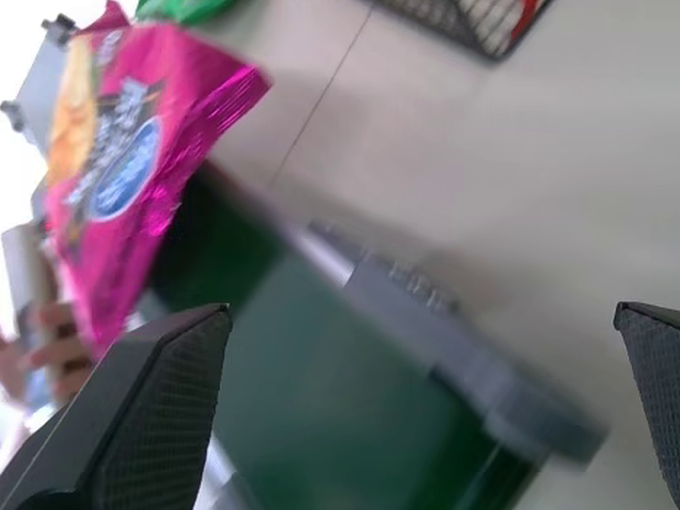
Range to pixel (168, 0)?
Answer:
0.53m
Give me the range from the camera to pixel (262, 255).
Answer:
0.23m
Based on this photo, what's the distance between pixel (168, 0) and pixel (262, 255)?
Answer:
0.39m
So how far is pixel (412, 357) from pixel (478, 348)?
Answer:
0.03m
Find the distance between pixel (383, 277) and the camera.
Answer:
0.18m
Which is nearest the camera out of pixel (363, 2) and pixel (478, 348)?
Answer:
pixel (478, 348)
